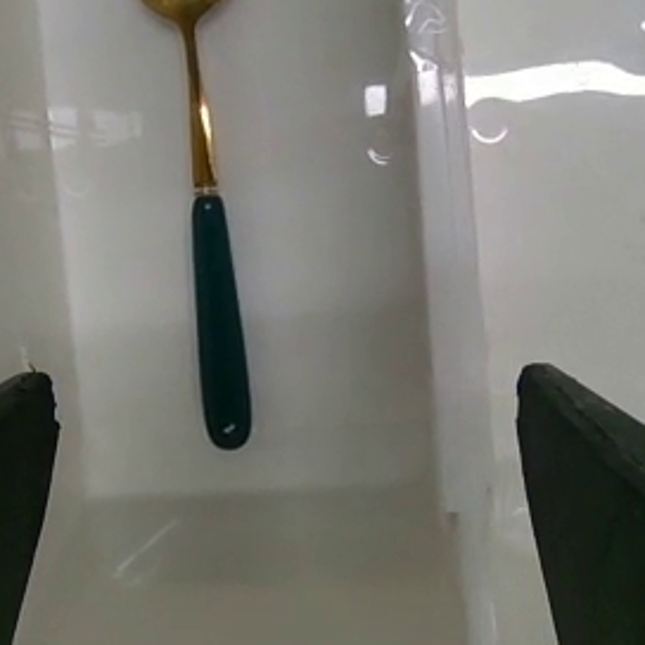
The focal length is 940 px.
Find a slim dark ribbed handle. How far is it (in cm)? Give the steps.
Location: (221, 330)
Opposite edges: (205, 195), (231, 449)
Apparent size = √((231 − 205)² + (449 − 195)²) = 255 px
Real size ≈ 8.5 cm
Depth = focal length × real size ÷ apparent size = 940 × 8.5 ÷ 255 = 31.3 cm
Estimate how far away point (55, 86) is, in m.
0.317
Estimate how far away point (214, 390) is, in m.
0.310
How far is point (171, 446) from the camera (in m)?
0.320
